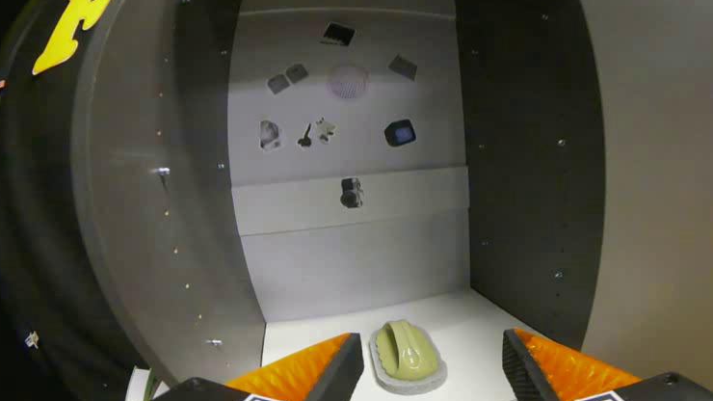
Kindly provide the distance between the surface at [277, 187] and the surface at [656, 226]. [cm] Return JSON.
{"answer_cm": 44}
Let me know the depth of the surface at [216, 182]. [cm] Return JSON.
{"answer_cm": 35}
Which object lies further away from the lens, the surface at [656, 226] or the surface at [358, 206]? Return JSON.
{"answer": "surface at [358, 206]"}
